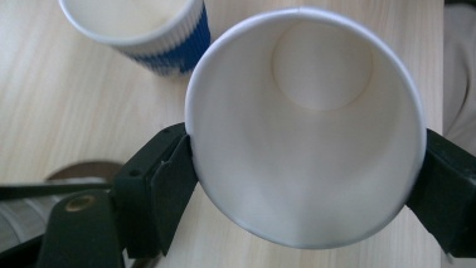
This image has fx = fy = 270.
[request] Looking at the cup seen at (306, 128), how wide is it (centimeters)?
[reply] About 6.9cm across.
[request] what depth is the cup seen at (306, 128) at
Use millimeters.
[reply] Depth: 139mm.
